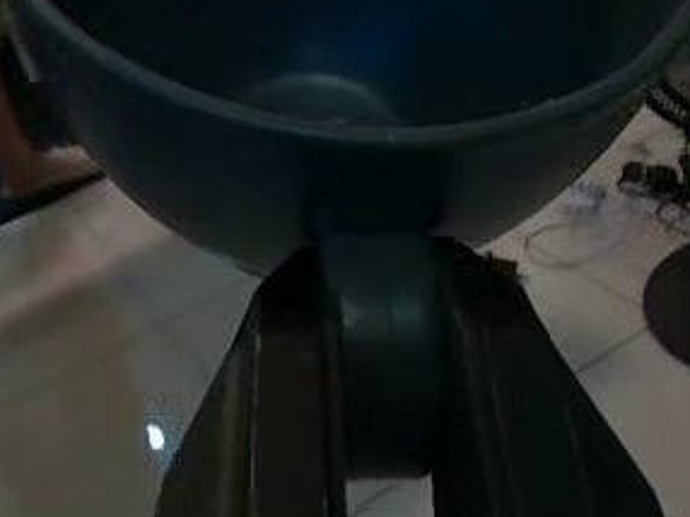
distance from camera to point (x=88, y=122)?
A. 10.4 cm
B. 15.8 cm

A.

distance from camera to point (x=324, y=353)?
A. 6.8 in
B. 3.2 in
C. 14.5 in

B.

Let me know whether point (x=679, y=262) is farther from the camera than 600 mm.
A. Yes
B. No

A.

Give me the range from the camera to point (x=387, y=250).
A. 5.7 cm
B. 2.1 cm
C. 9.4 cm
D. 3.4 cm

C.

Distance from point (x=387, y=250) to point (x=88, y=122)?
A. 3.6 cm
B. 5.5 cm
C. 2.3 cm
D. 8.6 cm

A.

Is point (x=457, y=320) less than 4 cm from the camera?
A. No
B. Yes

A.

